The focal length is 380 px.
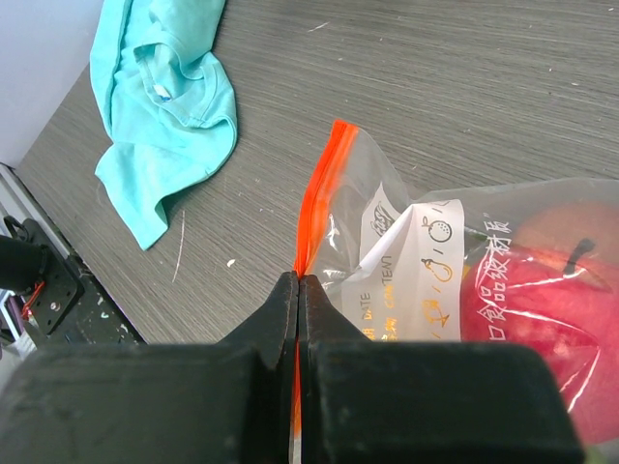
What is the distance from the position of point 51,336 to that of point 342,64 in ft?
1.452

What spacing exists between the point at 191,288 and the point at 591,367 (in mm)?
312

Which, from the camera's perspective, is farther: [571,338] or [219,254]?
[219,254]

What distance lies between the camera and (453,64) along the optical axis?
31.9 centimetres

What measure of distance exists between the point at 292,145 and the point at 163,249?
6.91 inches

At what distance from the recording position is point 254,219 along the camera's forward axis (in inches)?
14.23

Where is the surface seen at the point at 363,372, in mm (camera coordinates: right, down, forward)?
(5, 12, 33)

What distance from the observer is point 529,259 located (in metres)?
0.233

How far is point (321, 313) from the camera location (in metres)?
0.100

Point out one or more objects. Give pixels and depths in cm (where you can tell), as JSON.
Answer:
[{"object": "white label", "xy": [426, 262]}, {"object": "red fruit", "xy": [542, 291], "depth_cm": 21.9}]

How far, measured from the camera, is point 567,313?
0.683 feet

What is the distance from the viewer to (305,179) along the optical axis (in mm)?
351

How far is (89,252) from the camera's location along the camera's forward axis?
18.21 inches

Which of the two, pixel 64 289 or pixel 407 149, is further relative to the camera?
pixel 64 289

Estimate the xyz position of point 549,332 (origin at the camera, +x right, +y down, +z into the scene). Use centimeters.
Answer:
(13.6, 5.3, 20.8)

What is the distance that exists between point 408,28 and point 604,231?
0.798 feet

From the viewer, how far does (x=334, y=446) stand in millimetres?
30

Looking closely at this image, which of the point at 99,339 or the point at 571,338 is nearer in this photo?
the point at 571,338
